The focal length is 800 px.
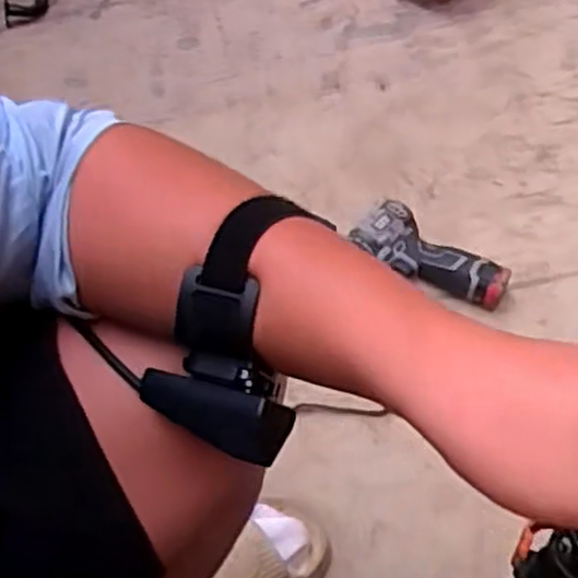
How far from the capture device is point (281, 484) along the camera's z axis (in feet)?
2.93

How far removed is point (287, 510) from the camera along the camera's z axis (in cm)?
87.7

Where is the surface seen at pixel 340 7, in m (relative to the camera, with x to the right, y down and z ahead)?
(0.093, -0.510, 1.433)

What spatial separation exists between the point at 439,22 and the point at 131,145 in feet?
3.73

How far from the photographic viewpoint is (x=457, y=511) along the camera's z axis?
878 mm

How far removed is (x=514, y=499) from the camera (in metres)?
0.28

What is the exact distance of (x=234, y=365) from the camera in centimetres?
36.9

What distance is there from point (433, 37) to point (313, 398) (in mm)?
715

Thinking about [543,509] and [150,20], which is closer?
[543,509]

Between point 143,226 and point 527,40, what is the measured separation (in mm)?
1199

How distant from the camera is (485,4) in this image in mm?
1431

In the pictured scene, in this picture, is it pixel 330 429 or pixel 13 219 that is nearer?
pixel 13 219

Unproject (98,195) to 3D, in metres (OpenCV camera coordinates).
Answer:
(-0.089, -0.044, 0.380)

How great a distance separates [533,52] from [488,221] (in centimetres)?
38.6

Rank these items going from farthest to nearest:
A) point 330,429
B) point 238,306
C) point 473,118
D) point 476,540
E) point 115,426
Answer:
point 473,118 > point 330,429 > point 476,540 > point 115,426 > point 238,306

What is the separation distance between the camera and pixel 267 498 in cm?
87.8

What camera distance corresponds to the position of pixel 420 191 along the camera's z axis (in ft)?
3.90

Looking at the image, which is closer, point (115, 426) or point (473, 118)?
point (115, 426)

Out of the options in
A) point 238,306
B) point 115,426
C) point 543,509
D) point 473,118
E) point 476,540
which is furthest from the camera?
point 473,118

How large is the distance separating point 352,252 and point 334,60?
1060 millimetres

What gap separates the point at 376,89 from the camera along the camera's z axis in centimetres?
130.6

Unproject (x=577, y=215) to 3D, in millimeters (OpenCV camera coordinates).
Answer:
(424, -108, 1155)

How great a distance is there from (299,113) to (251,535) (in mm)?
731
